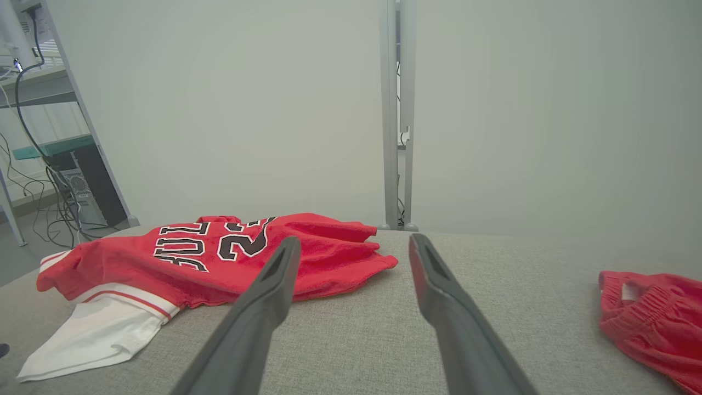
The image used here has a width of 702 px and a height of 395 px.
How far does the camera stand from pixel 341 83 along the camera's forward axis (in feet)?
2.08

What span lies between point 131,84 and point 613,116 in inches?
47.47

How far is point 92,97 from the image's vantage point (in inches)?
32.14

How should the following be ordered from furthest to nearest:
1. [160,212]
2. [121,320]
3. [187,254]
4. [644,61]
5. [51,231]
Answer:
[51,231] → [160,212] → [644,61] → [187,254] → [121,320]

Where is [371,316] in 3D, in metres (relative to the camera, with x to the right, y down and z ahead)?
(0.021, 0.096, 0.269)

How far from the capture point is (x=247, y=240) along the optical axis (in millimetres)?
358

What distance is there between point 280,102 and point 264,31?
156mm

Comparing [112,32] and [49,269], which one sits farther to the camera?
[112,32]

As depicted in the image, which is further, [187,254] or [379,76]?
[379,76]

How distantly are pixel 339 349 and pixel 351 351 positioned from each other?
0.01m

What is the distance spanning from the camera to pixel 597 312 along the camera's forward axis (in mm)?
254

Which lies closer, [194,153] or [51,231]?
[194,153]

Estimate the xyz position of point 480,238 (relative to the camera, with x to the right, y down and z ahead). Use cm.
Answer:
(20.3, 3.1, 42.2)

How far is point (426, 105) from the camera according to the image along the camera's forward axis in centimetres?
61.4

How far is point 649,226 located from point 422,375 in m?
0.73

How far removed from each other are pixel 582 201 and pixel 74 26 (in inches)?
56.06

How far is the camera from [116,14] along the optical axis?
2.238 ft

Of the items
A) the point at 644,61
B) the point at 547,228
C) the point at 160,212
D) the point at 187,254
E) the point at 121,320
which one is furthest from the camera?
the point at 160,212

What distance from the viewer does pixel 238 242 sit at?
1.165 ft

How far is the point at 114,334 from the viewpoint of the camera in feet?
0.88

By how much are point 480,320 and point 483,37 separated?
2.133ft

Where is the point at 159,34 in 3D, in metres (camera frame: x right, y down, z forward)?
(-0.497, -0.481, 0.682)

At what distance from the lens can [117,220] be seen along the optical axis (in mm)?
1606
